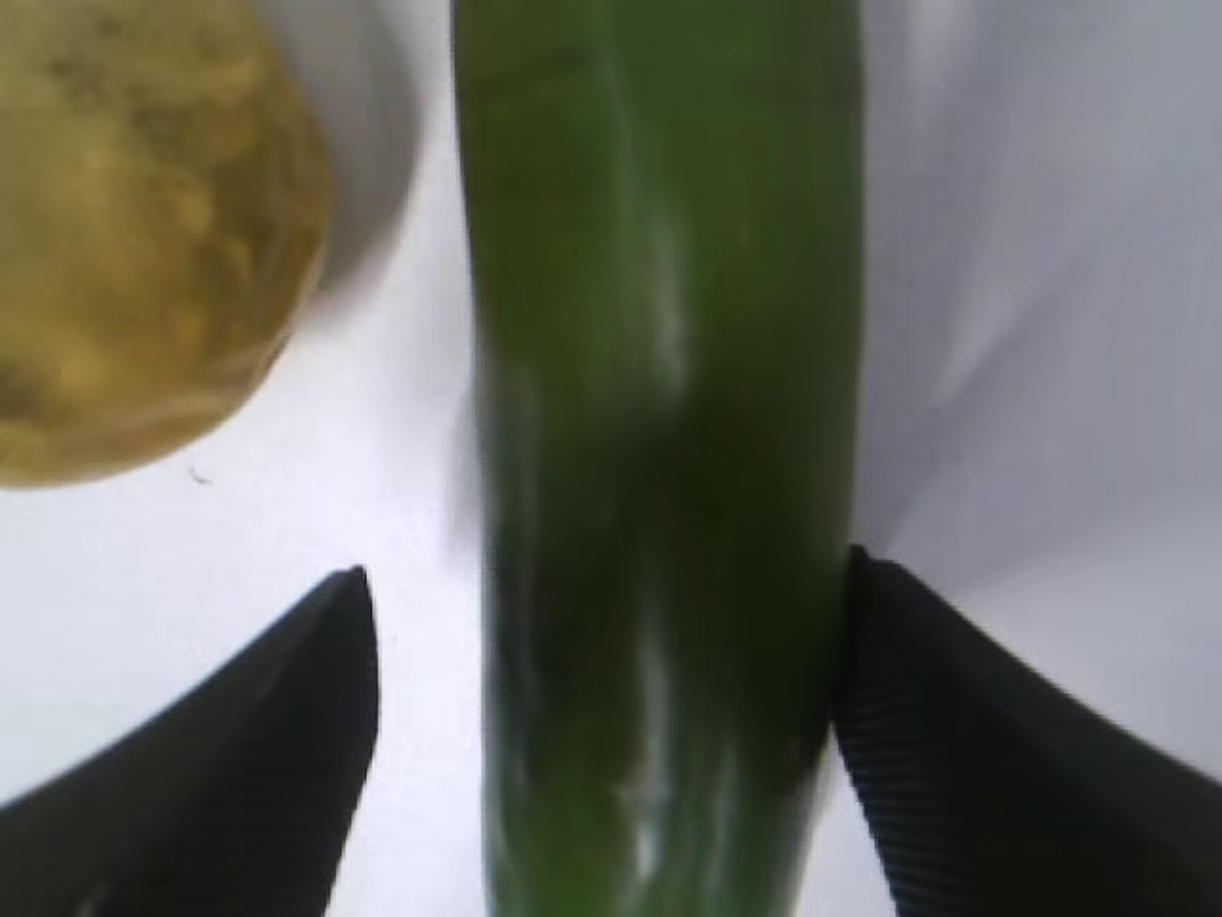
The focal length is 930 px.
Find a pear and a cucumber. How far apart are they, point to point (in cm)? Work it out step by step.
Pear: at (134, 230), depth ~ 8.9 cm
Cucumber: at (659, 383), depth ~ 8.7 cm
Gap in the image plane ~ 5.2 cm
Depth gap = 8.9 - 8.7 = 0.2 cm
Straight-line distance = sqrt(gap in the image plane**2 + depth gap**2) = sqrt(5.2**2 + 0.2**2) = 5.2 cm
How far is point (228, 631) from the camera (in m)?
0.159
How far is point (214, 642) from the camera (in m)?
0.161
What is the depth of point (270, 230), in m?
0.103
